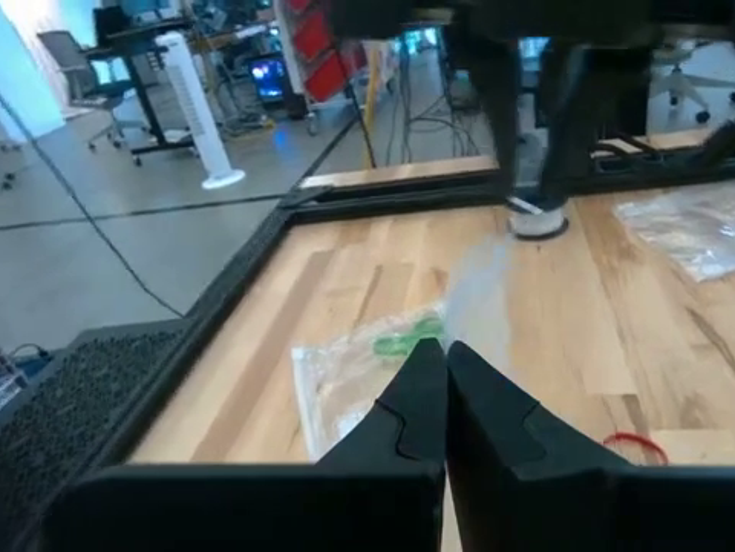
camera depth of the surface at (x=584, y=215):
0.532 metres
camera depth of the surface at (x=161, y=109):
3.905 metres
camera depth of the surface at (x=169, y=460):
0.363 metres
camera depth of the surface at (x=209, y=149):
3.188 metres
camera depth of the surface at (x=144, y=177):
3.923 metres
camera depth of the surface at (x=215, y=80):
3.905 metres
